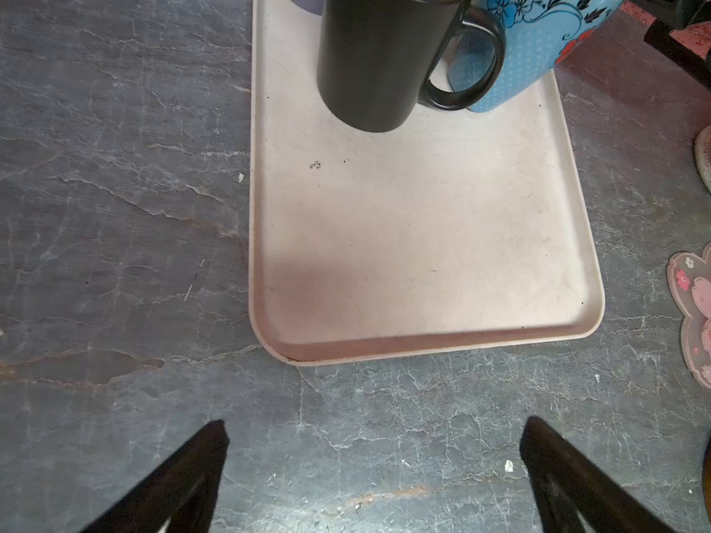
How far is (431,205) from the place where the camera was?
23.0 centimetres

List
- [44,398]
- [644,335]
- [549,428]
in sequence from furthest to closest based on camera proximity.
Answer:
[644,335]
[44,398]
[549,428]

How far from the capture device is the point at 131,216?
0.624 ft

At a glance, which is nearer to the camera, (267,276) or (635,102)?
(267,276)

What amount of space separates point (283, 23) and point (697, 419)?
0.463 meters

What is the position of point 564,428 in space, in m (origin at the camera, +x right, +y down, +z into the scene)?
(0.156, 0.113, 0.214)

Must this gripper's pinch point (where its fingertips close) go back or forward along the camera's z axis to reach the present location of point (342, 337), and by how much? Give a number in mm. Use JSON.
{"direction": "forward", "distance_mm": 101}

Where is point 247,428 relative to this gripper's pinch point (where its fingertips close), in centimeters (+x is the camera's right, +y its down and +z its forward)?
(-6.6, 3.6, 8.2)

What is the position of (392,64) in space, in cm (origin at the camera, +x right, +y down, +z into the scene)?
(2.2, -11.2, 17.7)

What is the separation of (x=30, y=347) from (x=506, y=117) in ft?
1.190

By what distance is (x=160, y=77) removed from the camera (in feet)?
0.698

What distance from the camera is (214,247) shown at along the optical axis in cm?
19.5

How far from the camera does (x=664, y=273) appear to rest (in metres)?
0.269

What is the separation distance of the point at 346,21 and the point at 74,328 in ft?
0.709

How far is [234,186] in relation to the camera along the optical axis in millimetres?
206

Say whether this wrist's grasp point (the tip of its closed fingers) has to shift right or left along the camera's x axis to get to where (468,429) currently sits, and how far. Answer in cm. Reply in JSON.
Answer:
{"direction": "right", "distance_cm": 7.2}

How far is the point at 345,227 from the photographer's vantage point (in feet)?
0.695

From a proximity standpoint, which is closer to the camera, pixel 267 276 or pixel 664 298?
pixel 267 276

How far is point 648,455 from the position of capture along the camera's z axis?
223 mm

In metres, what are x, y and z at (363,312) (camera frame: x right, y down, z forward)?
(0.006, 0.029, 0.201)

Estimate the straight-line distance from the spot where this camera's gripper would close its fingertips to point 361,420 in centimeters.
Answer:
10.3

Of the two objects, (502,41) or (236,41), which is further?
(236,41)

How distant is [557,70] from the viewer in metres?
0.299

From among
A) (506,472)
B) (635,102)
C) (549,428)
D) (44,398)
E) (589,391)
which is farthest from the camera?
(635,102)

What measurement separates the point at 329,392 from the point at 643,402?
0.260 meters

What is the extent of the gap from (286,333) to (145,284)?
0.278 feet

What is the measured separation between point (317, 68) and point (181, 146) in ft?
0.367
